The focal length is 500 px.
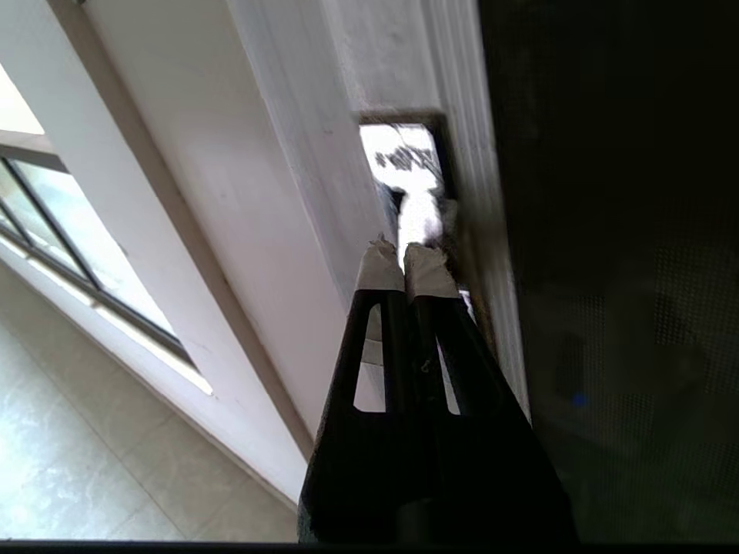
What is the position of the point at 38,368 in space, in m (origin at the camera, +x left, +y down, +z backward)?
(1.713, 0.472, -2.523)

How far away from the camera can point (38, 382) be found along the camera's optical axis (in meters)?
2.44

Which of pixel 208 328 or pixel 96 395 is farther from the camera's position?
pixel 96 395

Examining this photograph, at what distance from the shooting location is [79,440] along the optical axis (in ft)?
6.91

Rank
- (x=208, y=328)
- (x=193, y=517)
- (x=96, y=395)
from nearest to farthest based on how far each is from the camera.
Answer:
1. (x=208, y=328)
2. (x=193, y=517)
3. (x=96, y=395)

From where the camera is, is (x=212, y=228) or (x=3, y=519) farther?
(x=3, y=519)

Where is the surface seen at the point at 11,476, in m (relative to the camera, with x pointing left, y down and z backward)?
(1.503, 0.839, -2.038)

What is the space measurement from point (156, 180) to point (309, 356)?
1.143 ft

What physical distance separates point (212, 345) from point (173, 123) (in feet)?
1.61

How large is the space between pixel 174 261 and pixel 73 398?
75.82 inches

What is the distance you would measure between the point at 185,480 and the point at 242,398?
103.4cm

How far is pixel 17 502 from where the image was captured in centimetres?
193.1

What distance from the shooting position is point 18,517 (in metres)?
1.88

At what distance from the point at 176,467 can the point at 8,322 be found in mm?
1793

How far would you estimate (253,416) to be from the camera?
109.3 centimetres

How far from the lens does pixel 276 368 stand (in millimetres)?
921

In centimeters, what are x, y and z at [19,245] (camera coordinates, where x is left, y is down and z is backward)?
(181.4, -16.2, -252.5)

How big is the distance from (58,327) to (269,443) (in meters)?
2.21

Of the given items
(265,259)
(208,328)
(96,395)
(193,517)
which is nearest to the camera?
(265,259)

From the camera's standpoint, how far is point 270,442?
114.4 cm

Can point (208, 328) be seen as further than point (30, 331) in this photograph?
No

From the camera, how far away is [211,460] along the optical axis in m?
1.89

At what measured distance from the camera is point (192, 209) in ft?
2.40
